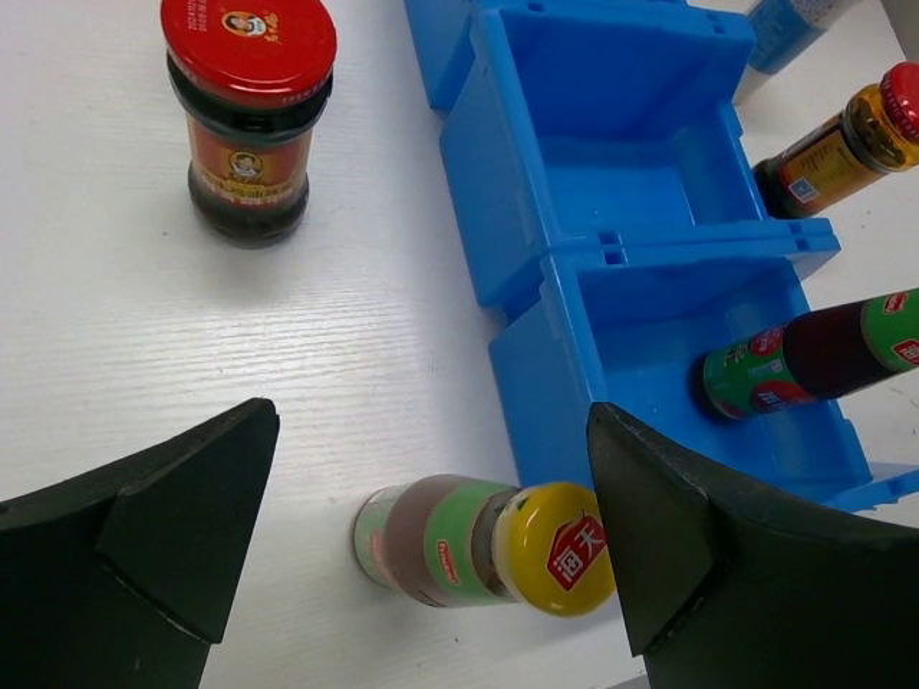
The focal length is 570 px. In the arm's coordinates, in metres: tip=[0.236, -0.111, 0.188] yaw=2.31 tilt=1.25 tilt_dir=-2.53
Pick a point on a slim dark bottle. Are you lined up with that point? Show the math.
Slim dark bottle: at (837, 350)
Going straight down, the gripper lands at: (324, 483)
Gap right in the image: about 0.251 m
Gap up in the image: about 0.068 m
Image right, in the arm's axes = (cos(yaw), sin(yaw)) = (cos(2.31), sin(2.31)) = (-0.674, 0.739)
Image up, in the arm's axes = (-sin(yaw), cos(yaw)) = (-0.739, -0.674)
Move = gap right * image right + gap up * image up = 0.251 * (-0.674, 0.739) + 0.068 * (-0.739, -0.674) = (-0.219, 0.140) m
New position = tip + move = (0.236, -0.111) + (-0.219, 0.140) = (0.017, 0.029) m
Length of the move = sqrt((-0.219)^2 + 0.140^2) = 0.260 m
Lined up (within 0.02 m)? 0.260 >= 0.02, so no
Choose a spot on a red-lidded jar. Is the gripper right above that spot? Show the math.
Red-lidded jar: at (250, 68)
Going straight down, the gripper lands at: (324, 483)
Gap right in the image: about -0.059 m
Gap up in the image: about 0.138 m
Image right, in the arm's axes = (cos(yaw), sin(yaw)) = (cos(2.31), sin(2.31)) = (-0.674, 0.739)
Image up, in the arm's axes = (-sin(yaw), cos(yaw)) = (-0.739, -0.674)
Move = gap right * image right + gap up * image up = -0.059 * (-0.674, 0.739) + 0.138 * (-0.739, -0.674) = (-0.062, -0.137) m
New position = tip + move = (0.236, -0.111) + (-0.062, -0.137) = (0.174, -0.248) m
Length of the move = sqrt((-0.062)^2 + (-0.137)^2) = 0.150 m
Lined up (within 0.02 m)? 0.150 >= 0.02, so no
